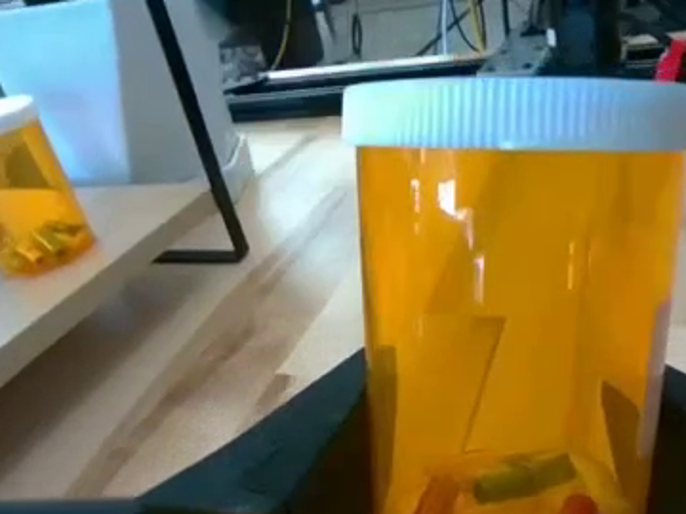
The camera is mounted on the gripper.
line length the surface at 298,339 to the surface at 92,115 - 7.5 inches
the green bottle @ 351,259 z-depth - not in view
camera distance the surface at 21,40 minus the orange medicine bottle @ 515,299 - 11.4 inches
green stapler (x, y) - no green stapler in this image
